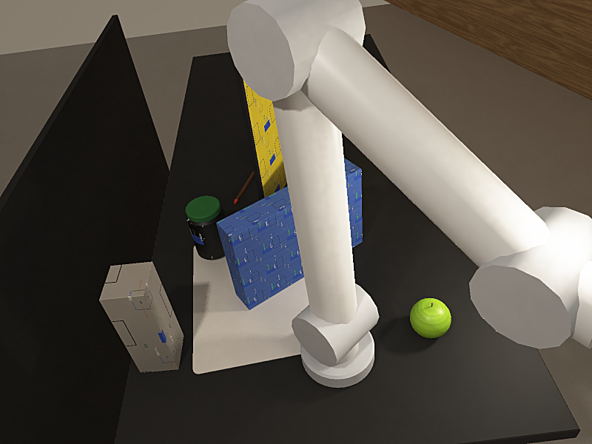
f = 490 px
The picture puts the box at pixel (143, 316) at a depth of 79 cm.
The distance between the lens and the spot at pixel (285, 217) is 90 cm.
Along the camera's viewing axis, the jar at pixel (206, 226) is 102 cm out.
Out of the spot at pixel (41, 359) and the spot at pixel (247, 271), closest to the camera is the spot at pixel (247, 271).
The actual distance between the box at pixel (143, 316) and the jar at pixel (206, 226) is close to 28 cm.
